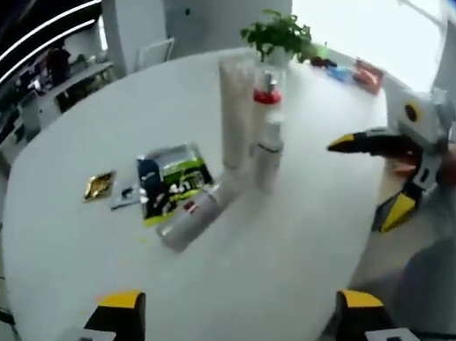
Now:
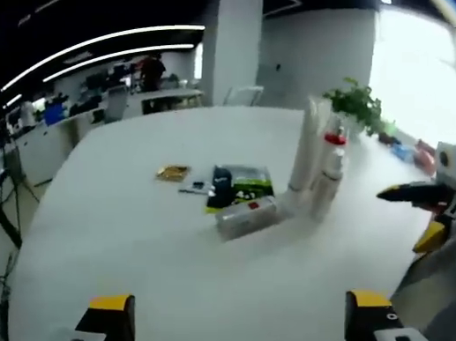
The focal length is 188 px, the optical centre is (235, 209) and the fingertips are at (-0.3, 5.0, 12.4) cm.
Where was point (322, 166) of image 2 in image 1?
[257, 134]
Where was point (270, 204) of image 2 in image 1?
[207, 197]
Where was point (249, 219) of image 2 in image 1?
[191, 224]
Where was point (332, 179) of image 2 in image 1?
[273, 151]
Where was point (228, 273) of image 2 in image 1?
[193, 288]
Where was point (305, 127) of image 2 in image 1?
[226, 90]
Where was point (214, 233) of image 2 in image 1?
[163, 249]
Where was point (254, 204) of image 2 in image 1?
[191, 204]
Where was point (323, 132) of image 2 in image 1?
[250, 91]
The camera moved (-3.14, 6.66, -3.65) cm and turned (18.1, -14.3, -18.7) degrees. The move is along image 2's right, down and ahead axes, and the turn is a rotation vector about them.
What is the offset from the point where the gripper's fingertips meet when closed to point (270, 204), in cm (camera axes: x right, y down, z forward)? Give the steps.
Match in image 1: (207, 197)
Lens distortion: small
Without the rotation = (207, 197) rotated by (-18.1, 14.3, 18.7) degrees = (249, 256)
Shift in y = 256 - 204 = 52 px
Pixels from centre = 256 - 209 = 47 px
Depth = (focal length * move down - pixels from centre * move ahead) / shift = (188 * 6.66 - 47 * (-3.65)) / 52 = (1252.08 - (-171.55)) / 52 = 1423.63 / 52 = 27.4 cm
Right of the camera = (x - centre x) * depth / focal length = (270 - 235) * 27.4 / 188 = 5.1 cm
Down from the camera = (y - centre y) * depth / focal length = (204 - 209) * 27.4 / 188 = -0.7 cm
Offset = (right, down, depth) - fingertips = (5.1, -0.7, 27.4) - (-0.3, 5.0, 12.4) = (5.4, -5.7, 15.0) cm
Between the fingers? no
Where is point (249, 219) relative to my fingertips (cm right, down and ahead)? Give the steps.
Match in image 1: (191, 224)
Lens distortion: small
Without the rotation = (191, 224) rotated by (-18.1, 14.3, 18.7) degrees = (224, 277)
Shift in y = 277 - 219 = 58 px
Pixels from centre = 277 - 209 = 68 px
Depth = (focal length * move down - pixels from centre * move ahead) / shift = (188 * 6.66 - 68 * (-3.65)) / 58 = (1252.08 - (-248.2)) / 58 = 1500.28 / 58 = 25.9 cm
Right of the camera = (x - centre x) * depth / focal length = (249 - 235) * 25.9 / 188 = 1.9 cm
Down from the camera = (y - centre y) * depth / focal length = (219 - 209) * 25.9 / 188 = 1.4 cm
Offset = (right, down, depth) - fingertips = (1.9, 1.4, 25.9) - (-0.3, 5.0, 12.4) = (2.2, -3.6, 13.5) cm
Between the fingers? no
